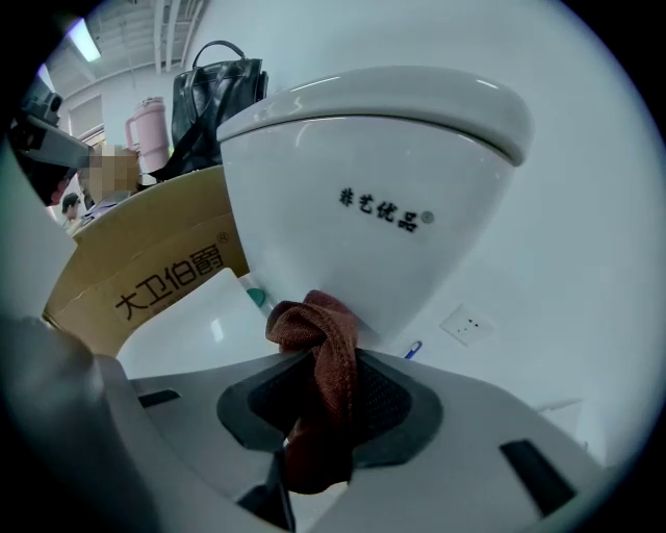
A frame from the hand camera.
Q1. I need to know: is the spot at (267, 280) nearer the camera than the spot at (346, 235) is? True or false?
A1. False.

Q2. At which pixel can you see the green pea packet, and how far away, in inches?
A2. No green pea packet in view, so I can't say.

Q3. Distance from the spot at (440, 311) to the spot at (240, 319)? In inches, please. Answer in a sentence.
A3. It comes to 15.4in.

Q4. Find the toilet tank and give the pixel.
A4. (376, 198)

